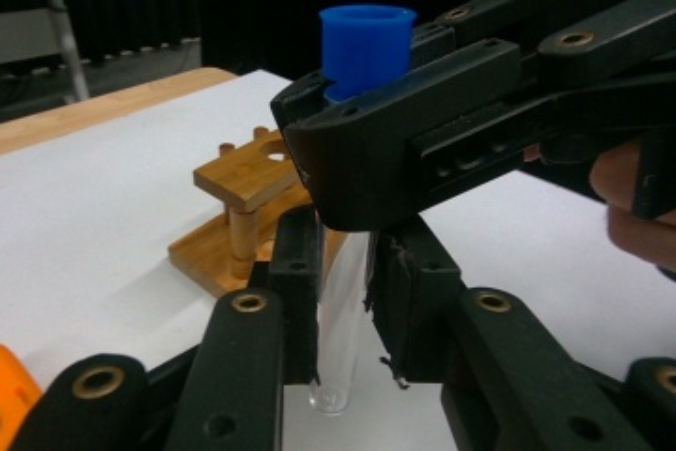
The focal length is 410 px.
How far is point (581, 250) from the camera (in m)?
0.31
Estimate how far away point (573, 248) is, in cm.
31.5
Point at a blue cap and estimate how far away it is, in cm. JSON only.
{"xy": [367, 31], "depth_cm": 6.7}
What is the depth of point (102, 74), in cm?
200.4
